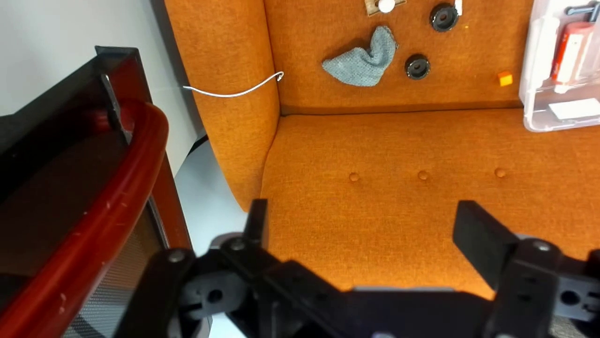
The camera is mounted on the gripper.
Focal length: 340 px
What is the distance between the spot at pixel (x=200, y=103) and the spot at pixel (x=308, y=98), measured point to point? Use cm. 32.1 centimeters.
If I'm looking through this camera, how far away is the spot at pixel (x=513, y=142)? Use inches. 38.6 inches.
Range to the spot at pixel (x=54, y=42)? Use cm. 50.6 centimeters.
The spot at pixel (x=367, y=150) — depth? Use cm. 97.8 centimeters.
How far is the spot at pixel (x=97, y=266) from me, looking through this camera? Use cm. 13.8 centimeters.
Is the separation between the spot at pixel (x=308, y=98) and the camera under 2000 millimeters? Yes.
